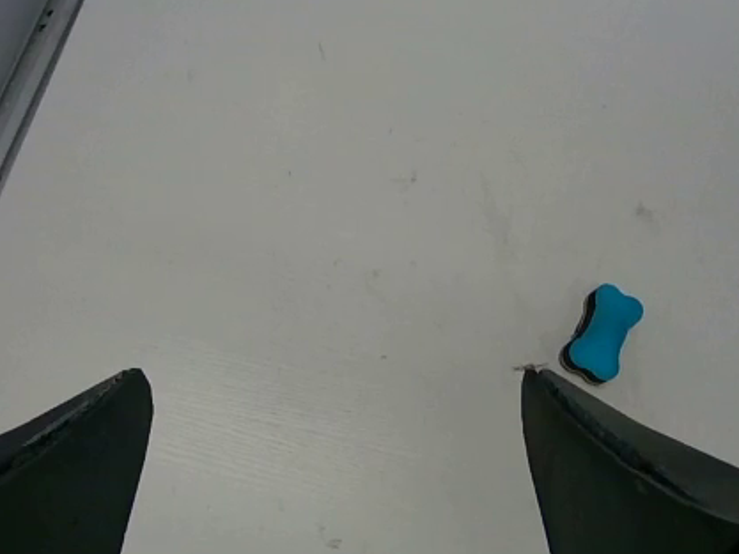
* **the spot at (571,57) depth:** 61 centimetres
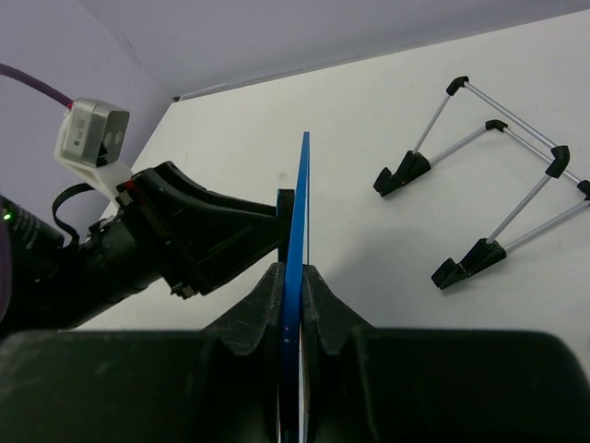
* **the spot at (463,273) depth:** 35 centimetres
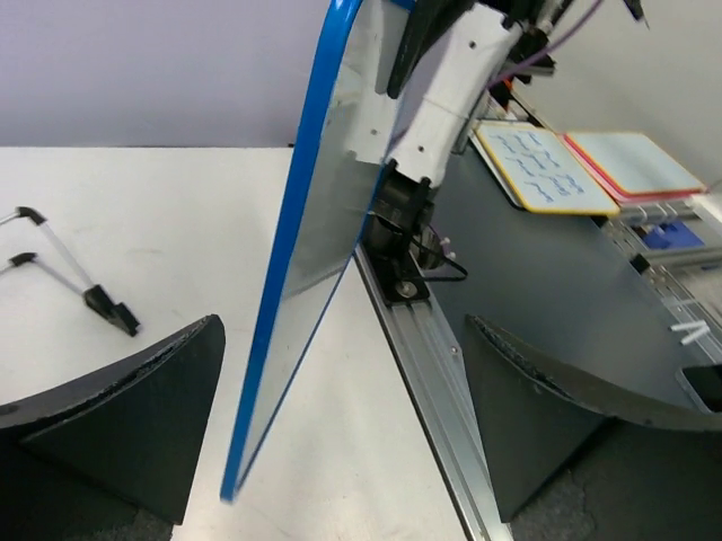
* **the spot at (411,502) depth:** 44 centimetres
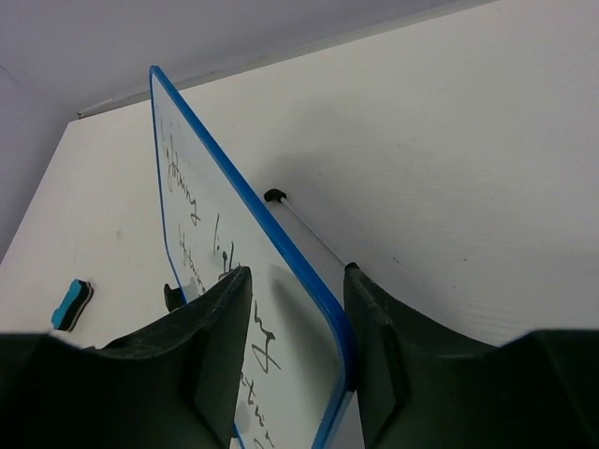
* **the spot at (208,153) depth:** 20 centimetres
